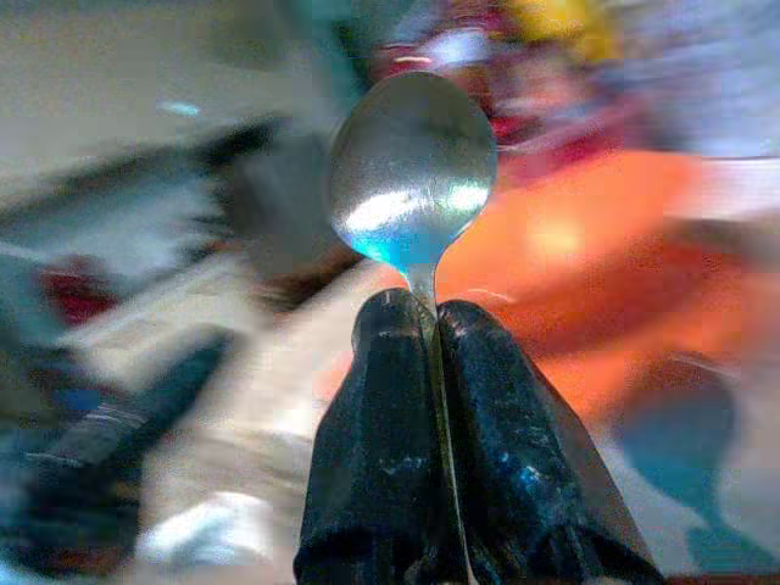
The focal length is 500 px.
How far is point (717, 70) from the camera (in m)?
0.347
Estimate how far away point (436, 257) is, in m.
0.120
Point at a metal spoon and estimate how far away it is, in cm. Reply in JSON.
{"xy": [412, 165], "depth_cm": 12.0}
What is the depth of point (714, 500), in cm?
18.4
